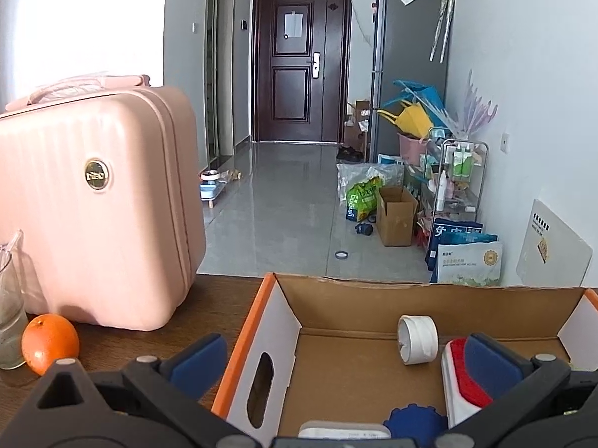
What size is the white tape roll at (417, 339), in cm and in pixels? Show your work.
True size ≈ 4.4 cm
Edges: (418, 315), (418, 364)
Apparent size = 364 - 315 = 49 px
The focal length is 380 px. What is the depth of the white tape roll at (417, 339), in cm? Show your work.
Depth = focal length * true size / apparent size = 380 * 4.4 / 49 = 34.1 cm
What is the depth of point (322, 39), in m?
3.882
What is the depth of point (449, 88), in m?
2.473
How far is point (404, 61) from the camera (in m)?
2.515
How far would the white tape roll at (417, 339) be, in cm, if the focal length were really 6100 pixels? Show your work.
Depth = focal length * true size / apparent size = 6100 * 4.4 / 49 = 547.8 cm
